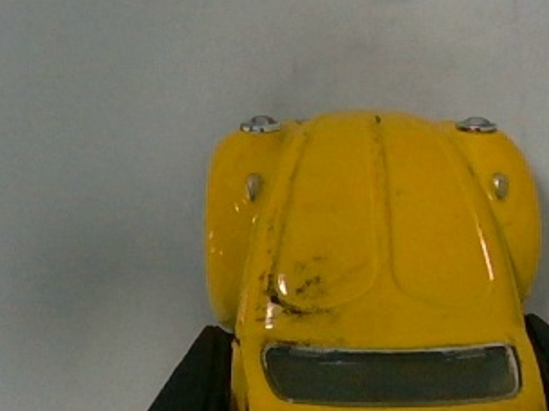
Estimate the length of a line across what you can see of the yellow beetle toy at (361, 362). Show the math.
True span ≈ 3.5 cm
Edges: (232, 369), (533, 354)
Apparent span = √((533 − 232)² + (369 − 354)²) = 301 px
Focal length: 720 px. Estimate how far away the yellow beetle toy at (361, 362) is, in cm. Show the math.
Distance = focal length × true span ÷ apparent span = 720 × 3.5 ÷ 301 = 8.4 cm
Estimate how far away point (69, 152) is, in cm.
11.8
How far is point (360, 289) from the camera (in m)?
0.086
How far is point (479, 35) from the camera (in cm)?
12.6
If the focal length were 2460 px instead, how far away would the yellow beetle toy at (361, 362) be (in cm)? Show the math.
Distance = focal length × true span ÷ apparent span = 2460 × 3.5 ÷ 301 = 28.6 cm
